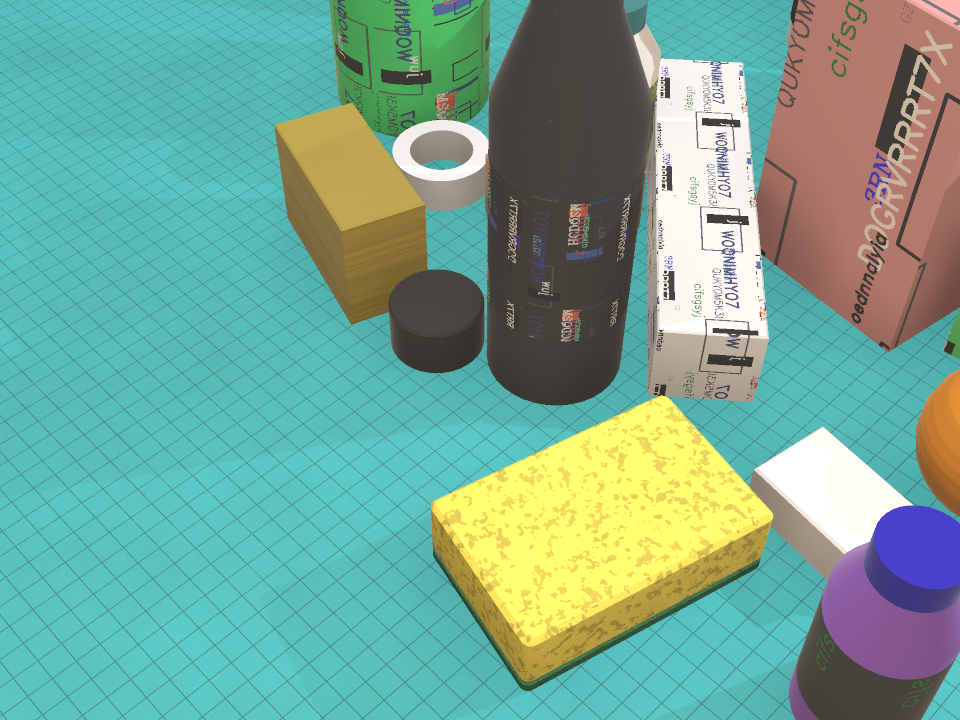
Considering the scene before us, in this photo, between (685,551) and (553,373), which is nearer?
(685,551)

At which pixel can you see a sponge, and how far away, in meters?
[597, 539], 0.450 meters

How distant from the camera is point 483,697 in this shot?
446mm

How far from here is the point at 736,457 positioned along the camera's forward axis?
20.45 inches

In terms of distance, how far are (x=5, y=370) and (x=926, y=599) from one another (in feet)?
1.29

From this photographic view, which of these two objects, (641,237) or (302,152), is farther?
(641,237)

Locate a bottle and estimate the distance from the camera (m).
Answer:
(884,623), 0.377 m

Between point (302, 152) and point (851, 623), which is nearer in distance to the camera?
point (851, 623)

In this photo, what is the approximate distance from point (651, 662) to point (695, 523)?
5.3cm

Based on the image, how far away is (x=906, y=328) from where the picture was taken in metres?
0.55

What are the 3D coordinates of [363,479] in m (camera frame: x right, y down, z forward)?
(-0.048, 0.049, 0.511)

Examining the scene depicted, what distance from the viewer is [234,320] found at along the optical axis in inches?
22.55

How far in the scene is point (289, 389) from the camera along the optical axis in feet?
1.79

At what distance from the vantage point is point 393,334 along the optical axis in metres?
0.55

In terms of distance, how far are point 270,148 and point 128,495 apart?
0.750ft

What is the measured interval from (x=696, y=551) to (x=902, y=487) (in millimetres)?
115

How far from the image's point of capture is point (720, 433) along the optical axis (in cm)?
52.8

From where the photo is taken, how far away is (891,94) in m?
0.49

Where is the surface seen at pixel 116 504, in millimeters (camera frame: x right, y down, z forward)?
(-147, 58, 503)
